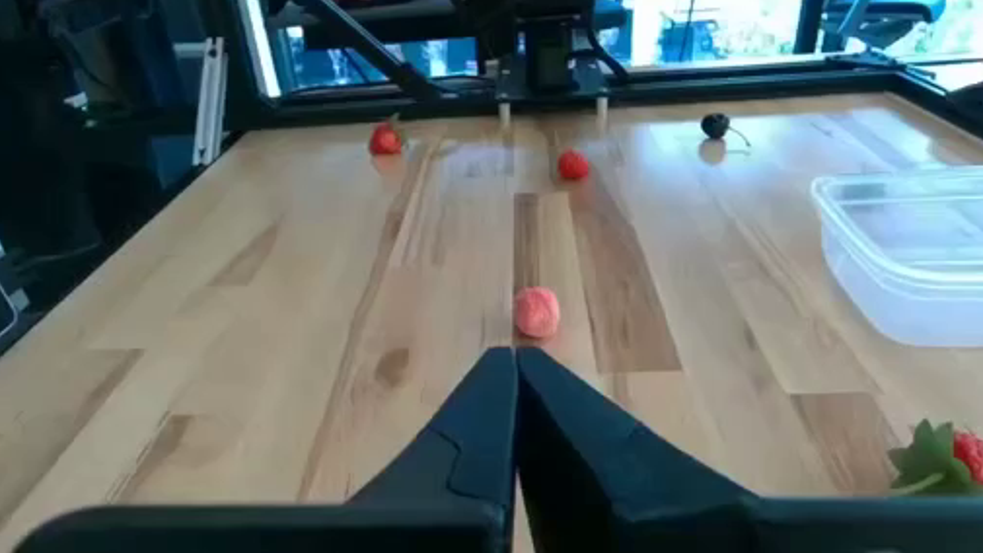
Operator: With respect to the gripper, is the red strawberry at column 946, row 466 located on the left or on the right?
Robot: Right.
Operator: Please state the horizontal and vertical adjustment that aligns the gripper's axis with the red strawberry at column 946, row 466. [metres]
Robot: 0.172 m right, 0.094 m down.
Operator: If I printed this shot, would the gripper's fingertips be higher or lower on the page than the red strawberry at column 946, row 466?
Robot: Higher.
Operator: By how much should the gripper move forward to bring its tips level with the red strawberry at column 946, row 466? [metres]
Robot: 0.095 m.
